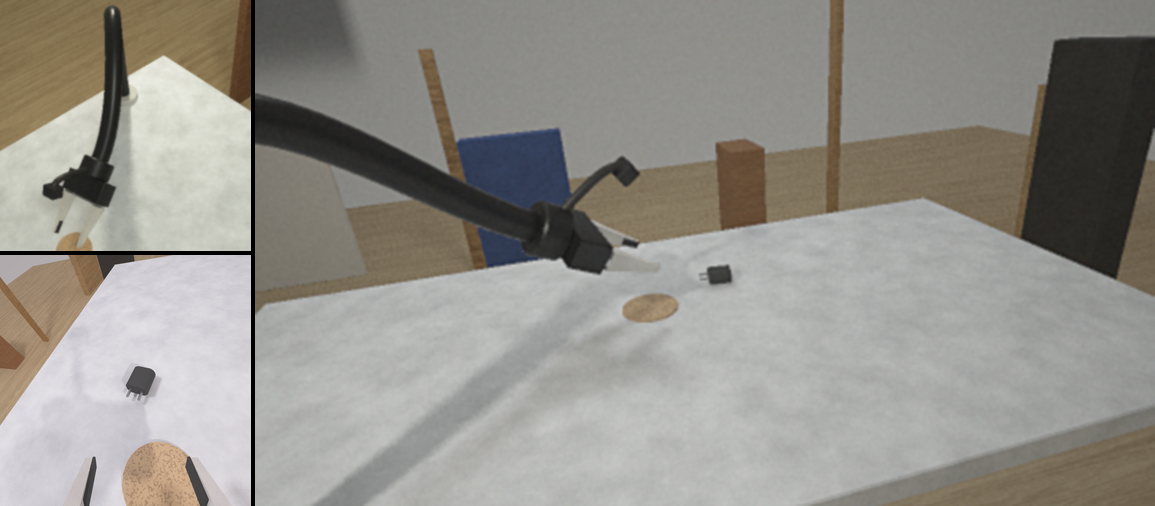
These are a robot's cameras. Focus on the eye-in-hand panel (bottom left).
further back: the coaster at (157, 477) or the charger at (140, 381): The charger.
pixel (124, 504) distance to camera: 17.0 cm.
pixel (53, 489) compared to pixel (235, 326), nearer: Pixel (53, 489).
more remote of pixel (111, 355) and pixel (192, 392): Pixel (111, 355).
